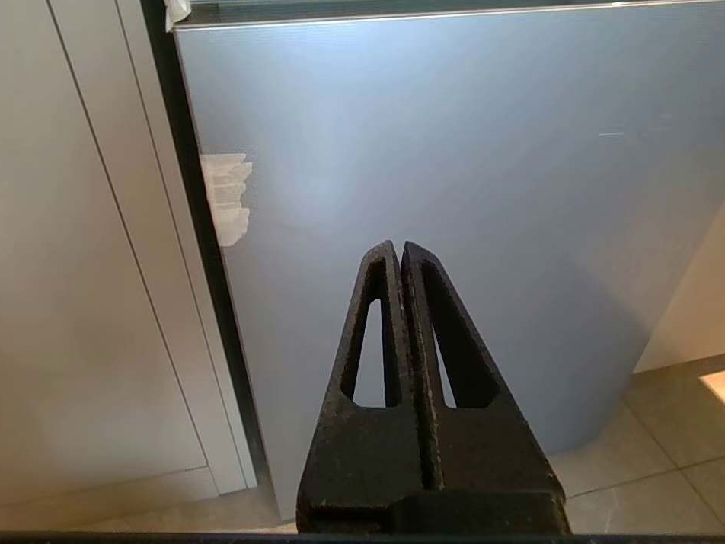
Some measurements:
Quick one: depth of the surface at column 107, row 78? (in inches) 16.9 in
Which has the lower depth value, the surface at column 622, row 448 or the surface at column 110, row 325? the surface at column 110, row 325
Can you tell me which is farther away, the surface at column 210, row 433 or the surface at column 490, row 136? the surface at column 210, row 433
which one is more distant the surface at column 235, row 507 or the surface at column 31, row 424 the surface at column 235, row 507
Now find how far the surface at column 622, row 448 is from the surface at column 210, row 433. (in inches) 30.1 in
